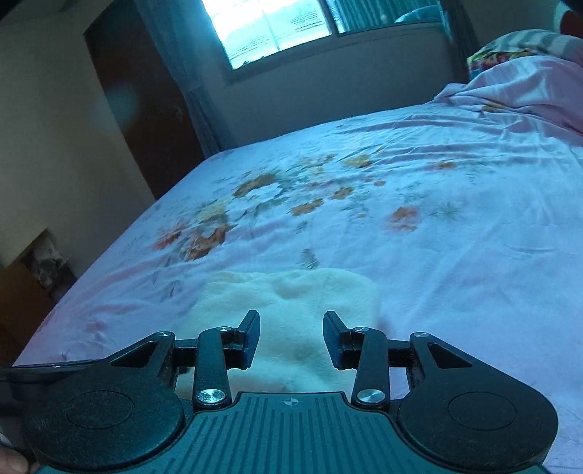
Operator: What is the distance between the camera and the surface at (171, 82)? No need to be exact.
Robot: About 1.7 meters
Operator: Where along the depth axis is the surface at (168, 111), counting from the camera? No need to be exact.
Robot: About 1.9 meters
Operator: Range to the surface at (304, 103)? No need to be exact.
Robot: About 1.7 meters
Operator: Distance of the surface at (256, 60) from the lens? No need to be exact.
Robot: About 1.6 meters
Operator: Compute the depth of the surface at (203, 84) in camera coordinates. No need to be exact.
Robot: About 1.7 meters
